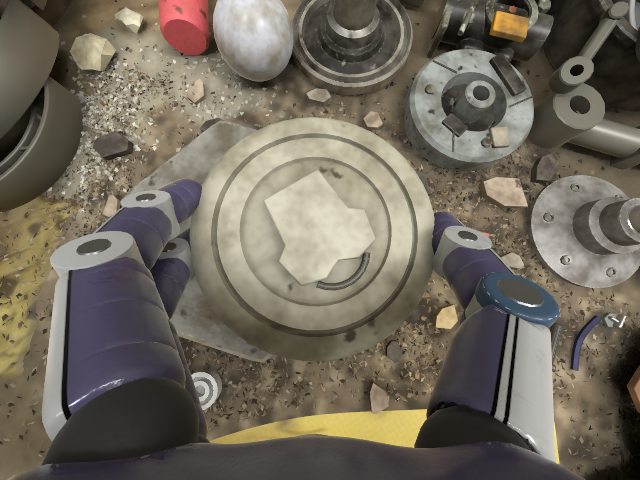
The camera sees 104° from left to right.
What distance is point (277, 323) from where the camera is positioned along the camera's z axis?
107 mm

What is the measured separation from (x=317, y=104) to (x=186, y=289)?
182 mm

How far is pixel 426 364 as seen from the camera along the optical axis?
0.628 feet

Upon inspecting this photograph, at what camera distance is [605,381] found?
7.50 inches

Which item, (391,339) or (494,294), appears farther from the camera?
(391,339)

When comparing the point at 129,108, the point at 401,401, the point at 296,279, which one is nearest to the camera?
the point at 296,279

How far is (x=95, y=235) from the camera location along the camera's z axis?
0.07 metres

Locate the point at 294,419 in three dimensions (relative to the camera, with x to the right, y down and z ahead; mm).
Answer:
(-19, 132, 185)

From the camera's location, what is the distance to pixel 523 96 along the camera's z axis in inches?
7.86

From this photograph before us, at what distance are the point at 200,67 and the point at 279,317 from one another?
243 mm

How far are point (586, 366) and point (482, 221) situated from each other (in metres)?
0.13

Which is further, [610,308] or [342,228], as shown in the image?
[610,308]

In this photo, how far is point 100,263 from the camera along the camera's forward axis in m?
0.06

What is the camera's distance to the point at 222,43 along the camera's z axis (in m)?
0.19

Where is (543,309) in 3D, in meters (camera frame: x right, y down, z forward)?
(0.063, 0.020, 0.071)

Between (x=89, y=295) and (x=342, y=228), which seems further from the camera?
(x=342, y=228)

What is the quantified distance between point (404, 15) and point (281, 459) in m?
0.31

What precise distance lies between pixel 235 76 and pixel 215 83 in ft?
0.06

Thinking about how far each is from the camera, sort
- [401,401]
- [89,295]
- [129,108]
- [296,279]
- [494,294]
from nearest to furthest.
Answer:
[89,295] < [494,294] < [296,279] < [401,401] < [129,108]

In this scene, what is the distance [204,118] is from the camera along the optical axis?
220mm

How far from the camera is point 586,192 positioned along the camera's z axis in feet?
0.66

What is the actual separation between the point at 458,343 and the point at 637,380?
22.1 cm

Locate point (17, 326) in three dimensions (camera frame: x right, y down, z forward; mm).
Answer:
(-232, 66, 193)
